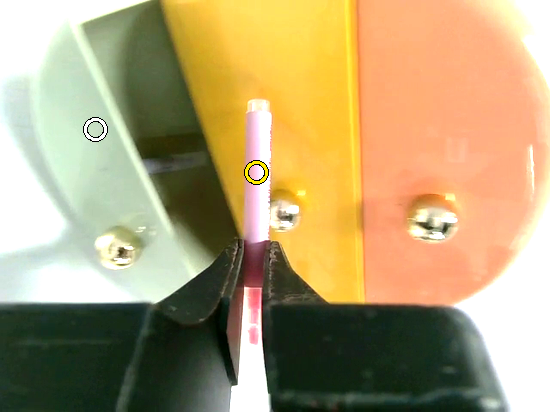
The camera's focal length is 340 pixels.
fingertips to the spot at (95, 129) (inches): 3
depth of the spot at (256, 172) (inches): 5
